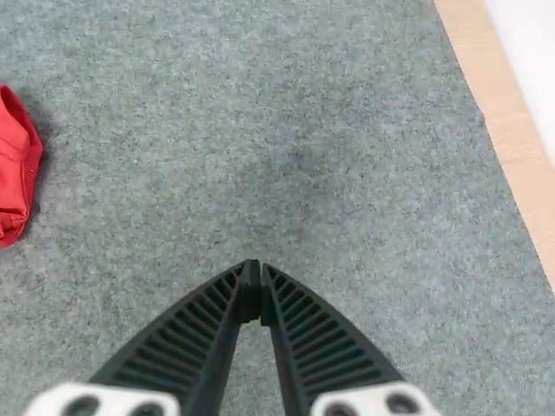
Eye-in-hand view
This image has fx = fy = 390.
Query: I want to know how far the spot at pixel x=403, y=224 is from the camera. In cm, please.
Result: 36.9 centimeters
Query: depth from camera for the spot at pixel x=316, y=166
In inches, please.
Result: 14.1 inches
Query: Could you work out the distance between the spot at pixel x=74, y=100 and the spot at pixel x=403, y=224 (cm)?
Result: 30.6 centimeters
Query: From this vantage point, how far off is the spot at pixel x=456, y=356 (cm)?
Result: 34.8 centimeters
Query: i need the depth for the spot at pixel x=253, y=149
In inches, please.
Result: 13.7 inches
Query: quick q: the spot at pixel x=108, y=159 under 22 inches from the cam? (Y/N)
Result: Y
